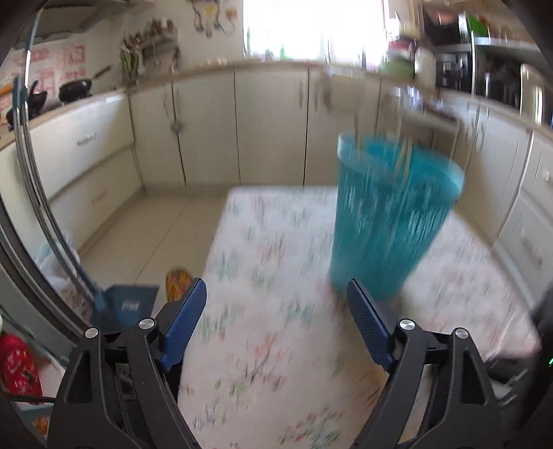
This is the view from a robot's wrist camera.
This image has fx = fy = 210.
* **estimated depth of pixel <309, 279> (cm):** 24.8
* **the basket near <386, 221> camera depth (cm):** 14.8
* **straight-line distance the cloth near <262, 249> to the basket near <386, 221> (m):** 0.177
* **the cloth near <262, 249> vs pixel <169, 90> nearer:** cloth near <262, 249>
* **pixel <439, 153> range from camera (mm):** 835
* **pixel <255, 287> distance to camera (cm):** 23.6
